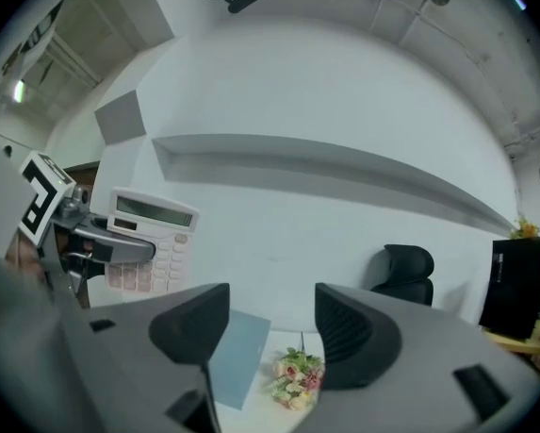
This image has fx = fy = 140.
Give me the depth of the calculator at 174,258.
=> about 0.161m
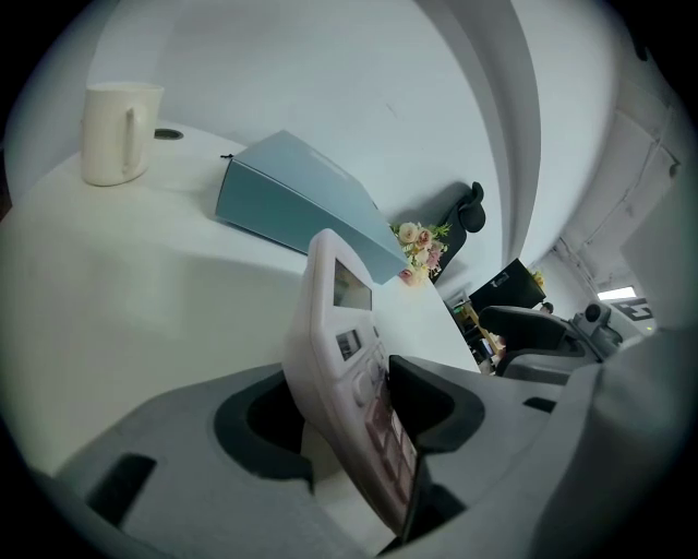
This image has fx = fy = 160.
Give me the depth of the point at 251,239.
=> about 0.152m
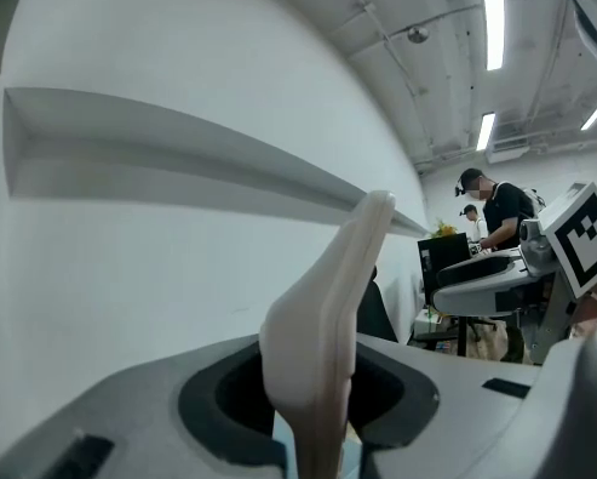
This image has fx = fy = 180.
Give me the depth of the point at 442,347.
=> about 1.633m
